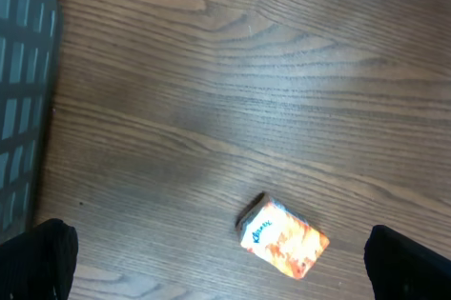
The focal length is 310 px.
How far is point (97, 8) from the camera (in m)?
0.29
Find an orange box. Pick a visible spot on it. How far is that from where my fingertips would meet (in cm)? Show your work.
Where the fingertips would meet: at (215, 239), depth ≈ 9.5 cm
Orange box: at (278, 236), depth ≈ 29.3 cm
Forward = object depth − fingertip depth = 29.3 − 9.5 = 19.8 cm
Right of the fingertips ≈ 5.8 cm
Down from the fingertips ≈ 6.8 cm
Distance = √(forward² + right² + down²) = √(19.8² + 5.8² + 6.8²) = 21.7 cm
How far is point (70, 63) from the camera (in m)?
0.29
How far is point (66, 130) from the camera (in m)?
0.30
